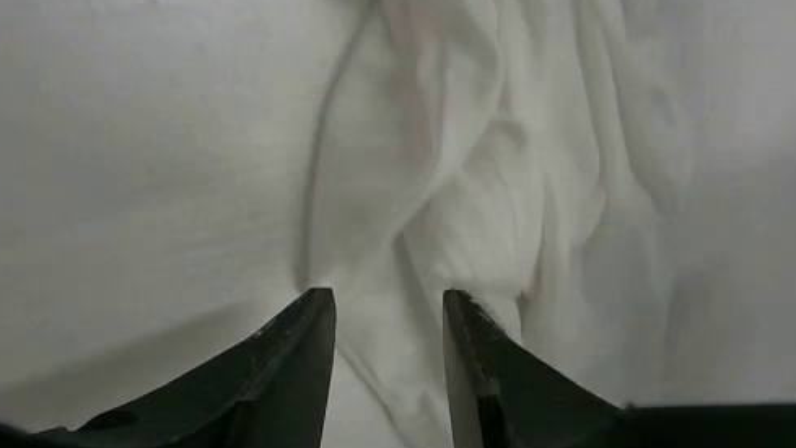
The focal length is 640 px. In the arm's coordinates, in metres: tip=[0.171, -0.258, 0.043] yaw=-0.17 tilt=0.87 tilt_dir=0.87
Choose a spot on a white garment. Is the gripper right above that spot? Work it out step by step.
White garment: at (505, 150)
Where the gripper would land: (318, 273)
Gap right in the image ≈ 0.064 m
Gap up in the image ≈ 0.034 m
Image right, in the arm's axes = (cos(yaw), sin(yaw)) = (cos(-0.17), sin(-0.17)) = (0.986, -0.169)
Image up, in the arm's axes = (-sin(yaw), cos(yaw)) = (0.169, 0.986)
Move = gap right * image right + gap up * image up = 0.064 * (0.986, -0.169) + 0.034 * (0.169, 0.986) = (0.069, 0.023) m
Target = tip + move = (0.171, -0.258) + (0.069, 0.023) = (0.240, -0.235) m
Length of the move = sqrt(0.069^2 + 0.023^2) = 0.073 m
Lined up (within 0.02 m)? 0.073 >= 0.02, so no
